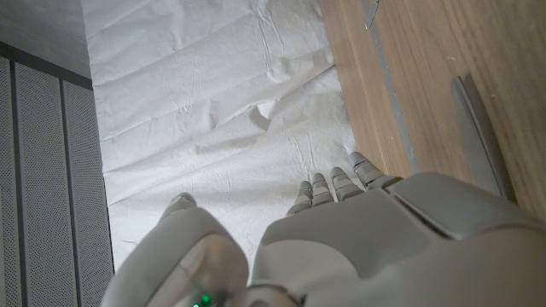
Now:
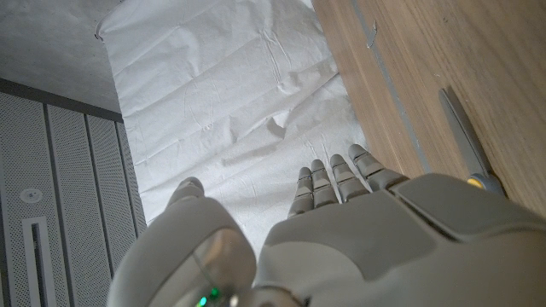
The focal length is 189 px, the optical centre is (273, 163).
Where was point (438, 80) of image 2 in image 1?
[452, 66]
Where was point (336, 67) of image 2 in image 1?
[332, 59]
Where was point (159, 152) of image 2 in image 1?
[130, 129]
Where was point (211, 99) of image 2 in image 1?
[191, 77]
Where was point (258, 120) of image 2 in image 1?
[240, 107]
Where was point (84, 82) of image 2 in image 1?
[60, 43]
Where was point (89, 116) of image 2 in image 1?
[65, 82]
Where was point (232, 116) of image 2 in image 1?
[213, 99]
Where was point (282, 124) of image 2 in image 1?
[267, 115]
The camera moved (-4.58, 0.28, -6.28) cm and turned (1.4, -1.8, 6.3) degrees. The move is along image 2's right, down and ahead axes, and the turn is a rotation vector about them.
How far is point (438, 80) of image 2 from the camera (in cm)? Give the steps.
Match in image 1: (452, 66)
Lens distortion: small, but non-square pixels can throw off triangulation
Depth ~ 20.5 cm
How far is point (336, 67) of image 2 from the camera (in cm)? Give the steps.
Match in image 1: (332, 59)
Lens distortion: small, but non-square pixels can throw off triangulation
Depth ~ 60.9 cm
